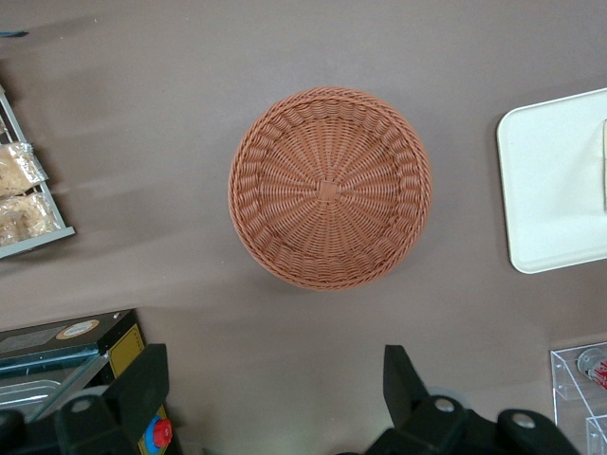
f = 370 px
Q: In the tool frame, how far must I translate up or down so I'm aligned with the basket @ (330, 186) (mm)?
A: 55 mm up
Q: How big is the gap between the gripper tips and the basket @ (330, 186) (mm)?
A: ~431 mm
